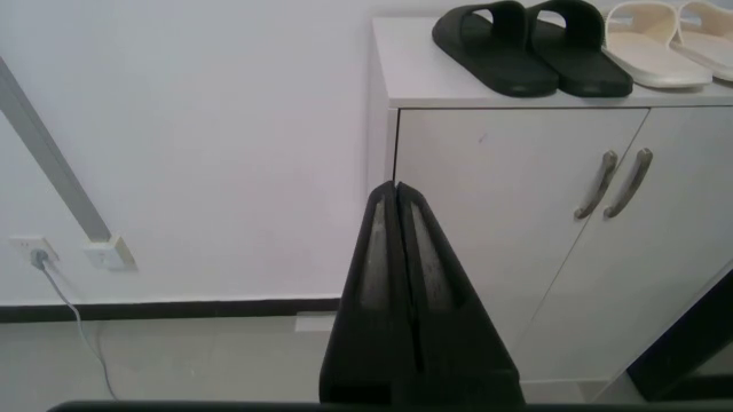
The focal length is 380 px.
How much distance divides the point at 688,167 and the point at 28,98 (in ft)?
2.90

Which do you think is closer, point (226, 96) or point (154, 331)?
point (226, 96)

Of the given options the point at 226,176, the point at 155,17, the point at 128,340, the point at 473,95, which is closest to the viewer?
the point at 473,95

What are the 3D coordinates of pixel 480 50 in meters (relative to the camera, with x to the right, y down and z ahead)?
(0.115, -0.157, 0.368)

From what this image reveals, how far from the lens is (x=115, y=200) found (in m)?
0.70

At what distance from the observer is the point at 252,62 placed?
552 mm

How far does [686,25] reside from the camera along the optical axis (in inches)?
16.65

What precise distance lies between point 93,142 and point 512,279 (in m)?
0.69

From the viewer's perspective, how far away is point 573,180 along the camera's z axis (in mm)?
389

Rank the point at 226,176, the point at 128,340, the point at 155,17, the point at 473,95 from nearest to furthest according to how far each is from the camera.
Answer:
the point at 473,95
the point at 155,17
the point at 226,176
the point at 128,340

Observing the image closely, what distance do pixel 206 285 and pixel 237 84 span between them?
512 mm

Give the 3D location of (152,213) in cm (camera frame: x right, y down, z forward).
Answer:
(-41.1, 0.8, 72.3)

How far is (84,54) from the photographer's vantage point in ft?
1.73

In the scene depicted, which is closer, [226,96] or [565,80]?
[565,80]

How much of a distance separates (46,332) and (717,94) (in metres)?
1.31

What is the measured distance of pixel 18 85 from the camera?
551mm

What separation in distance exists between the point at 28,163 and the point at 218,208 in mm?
316

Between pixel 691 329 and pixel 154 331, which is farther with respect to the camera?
pixel 154 331

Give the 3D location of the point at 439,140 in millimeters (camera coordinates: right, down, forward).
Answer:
(69, -64, 342)

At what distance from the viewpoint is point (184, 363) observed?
2.847 ft

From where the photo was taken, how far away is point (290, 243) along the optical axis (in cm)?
79.6

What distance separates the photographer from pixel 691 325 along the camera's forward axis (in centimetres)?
69.1

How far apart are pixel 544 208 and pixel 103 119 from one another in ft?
2.16
